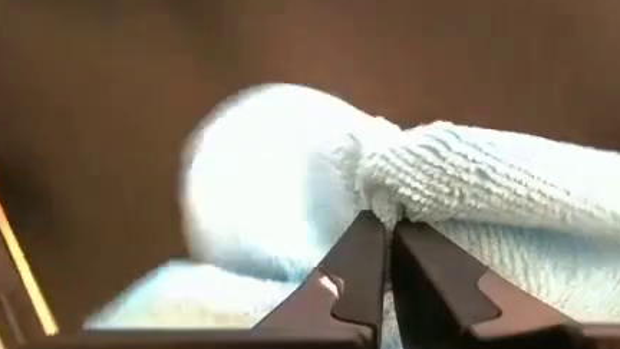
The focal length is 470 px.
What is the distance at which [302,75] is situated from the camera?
191 mm

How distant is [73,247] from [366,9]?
0.524ft

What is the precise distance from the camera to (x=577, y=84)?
164mm

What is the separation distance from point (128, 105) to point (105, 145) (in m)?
0.020

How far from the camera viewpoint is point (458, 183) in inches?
3.83

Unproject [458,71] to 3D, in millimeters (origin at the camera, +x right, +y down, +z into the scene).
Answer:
(57, -40, 175)

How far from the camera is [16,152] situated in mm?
221

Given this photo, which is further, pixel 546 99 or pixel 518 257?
pixel 546 99

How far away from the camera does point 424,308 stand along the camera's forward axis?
0.077 meters

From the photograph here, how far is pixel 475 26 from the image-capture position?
175mm

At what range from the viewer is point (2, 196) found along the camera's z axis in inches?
8.68

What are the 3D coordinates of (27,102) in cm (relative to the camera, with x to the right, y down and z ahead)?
(-12.7, -3.3, 22.1)

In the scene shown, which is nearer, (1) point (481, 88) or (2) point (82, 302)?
(1) point (481, 88)

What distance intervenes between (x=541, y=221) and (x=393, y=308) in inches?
1.46

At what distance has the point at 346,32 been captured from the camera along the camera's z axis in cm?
18.7

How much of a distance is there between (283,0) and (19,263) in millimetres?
161

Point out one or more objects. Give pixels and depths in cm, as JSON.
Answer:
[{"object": "cloth", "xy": [497, 210], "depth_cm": 9.7}]

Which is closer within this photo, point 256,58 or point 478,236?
point 478,236
